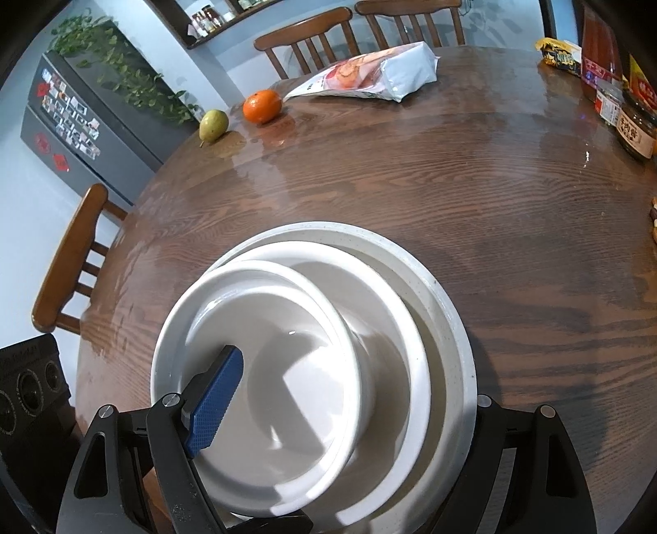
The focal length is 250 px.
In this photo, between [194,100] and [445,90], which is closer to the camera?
[445,90]

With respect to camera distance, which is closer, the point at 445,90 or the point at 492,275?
the point at 492,275

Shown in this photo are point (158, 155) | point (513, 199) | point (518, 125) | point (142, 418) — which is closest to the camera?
point (142, 418)

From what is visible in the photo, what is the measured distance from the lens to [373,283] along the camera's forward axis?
0.083 m

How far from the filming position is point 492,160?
0.150 meters

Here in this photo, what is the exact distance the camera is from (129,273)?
30.1 cm

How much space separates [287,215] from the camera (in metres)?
0.203

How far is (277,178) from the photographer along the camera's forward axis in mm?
235

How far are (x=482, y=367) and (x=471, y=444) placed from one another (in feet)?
0.187

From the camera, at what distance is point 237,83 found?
3.395 ft

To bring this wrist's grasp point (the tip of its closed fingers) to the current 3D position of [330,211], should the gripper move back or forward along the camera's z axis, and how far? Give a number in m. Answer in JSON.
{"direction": "forward", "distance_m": 0.056}

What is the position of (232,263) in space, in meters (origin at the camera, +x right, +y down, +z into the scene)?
(-0.039, -0.007, 0.100)

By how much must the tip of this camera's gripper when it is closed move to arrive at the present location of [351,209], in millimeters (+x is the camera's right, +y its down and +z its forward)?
(17, -89, 49)

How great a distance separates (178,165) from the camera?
43.4 cm

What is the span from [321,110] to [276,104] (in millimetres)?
79

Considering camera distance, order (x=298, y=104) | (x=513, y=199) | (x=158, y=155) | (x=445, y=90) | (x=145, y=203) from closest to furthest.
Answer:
1. (x=513, y=199)
2. (x=445, y=90)
3. (x=298, y=104)
4. (x=145, y=203)
5. (x=158, y=155)

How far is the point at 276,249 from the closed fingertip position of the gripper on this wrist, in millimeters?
60

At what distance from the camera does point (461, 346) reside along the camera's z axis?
0.071 m

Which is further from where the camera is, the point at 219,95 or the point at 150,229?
the point at 219,95

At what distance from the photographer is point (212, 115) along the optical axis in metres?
0.347

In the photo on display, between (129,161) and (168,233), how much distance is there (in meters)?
1.082

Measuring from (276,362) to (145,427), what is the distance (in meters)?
0.081

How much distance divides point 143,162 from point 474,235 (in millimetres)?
1337

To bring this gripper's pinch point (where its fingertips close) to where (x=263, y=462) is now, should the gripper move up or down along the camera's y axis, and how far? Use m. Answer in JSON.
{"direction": "down", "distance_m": 0.058}

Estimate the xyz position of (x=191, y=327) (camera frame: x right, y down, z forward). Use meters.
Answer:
(-0.066, 0.023, 0.111)

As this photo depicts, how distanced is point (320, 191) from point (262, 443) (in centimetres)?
18.7

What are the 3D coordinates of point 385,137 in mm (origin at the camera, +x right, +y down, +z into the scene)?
(55, -134, 205)
